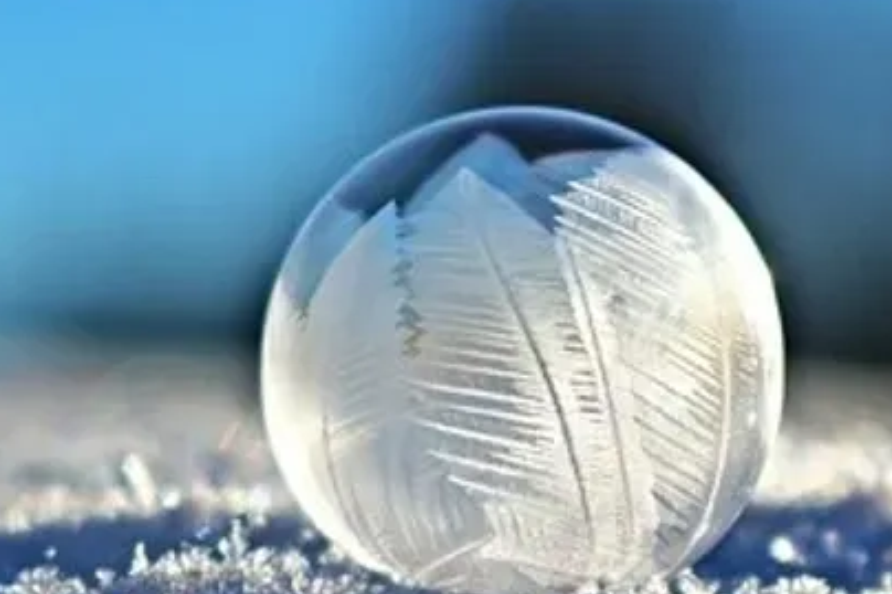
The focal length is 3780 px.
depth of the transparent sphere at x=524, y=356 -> 289mm
